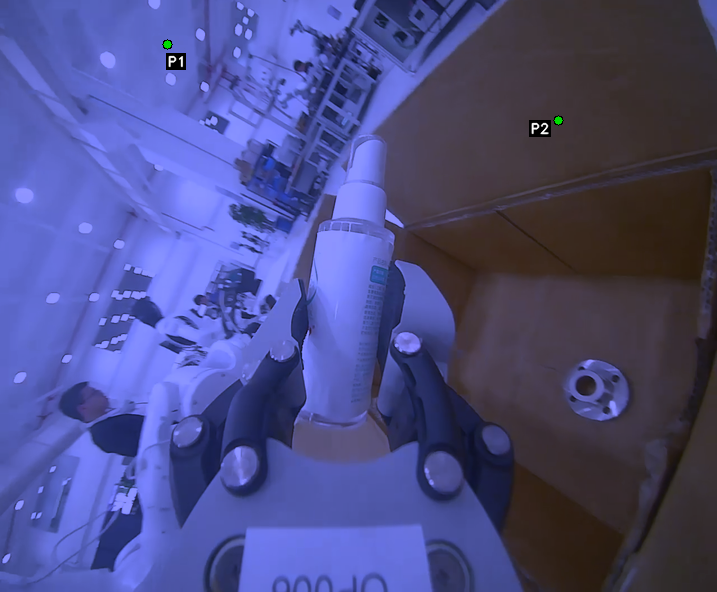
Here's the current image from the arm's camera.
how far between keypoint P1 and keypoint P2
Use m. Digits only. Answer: 8.28
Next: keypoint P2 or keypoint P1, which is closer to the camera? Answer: keypoint P2
